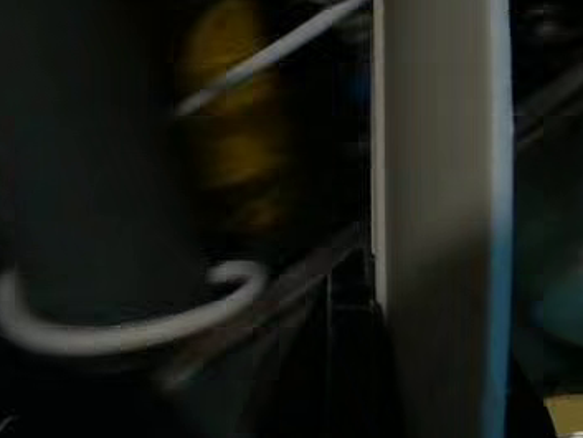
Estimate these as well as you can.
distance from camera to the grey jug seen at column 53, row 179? 33.3 cm
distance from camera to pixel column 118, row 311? 38.2 cm
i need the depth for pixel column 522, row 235 59.4 cm
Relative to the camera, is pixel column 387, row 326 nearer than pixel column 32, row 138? Yes
